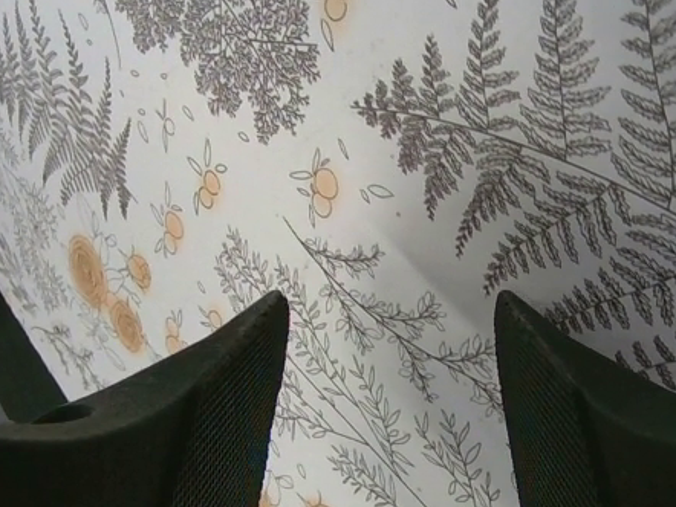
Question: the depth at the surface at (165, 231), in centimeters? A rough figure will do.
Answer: 26

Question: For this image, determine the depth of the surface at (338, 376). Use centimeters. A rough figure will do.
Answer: 21

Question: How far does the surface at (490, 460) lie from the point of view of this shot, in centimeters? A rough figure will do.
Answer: 17

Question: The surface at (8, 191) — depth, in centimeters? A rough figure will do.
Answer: 38

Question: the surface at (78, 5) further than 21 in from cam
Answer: nope

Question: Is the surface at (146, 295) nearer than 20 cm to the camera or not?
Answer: nope

